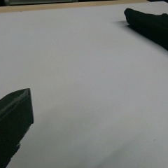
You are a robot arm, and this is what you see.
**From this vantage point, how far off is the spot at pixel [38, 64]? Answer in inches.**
9.2

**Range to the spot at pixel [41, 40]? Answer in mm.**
284

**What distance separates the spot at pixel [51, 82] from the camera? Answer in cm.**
21.1

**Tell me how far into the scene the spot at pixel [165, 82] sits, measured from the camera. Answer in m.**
0.241

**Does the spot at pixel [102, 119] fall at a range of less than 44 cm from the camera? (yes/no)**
Yes.

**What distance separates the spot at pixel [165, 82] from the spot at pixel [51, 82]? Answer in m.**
0.180

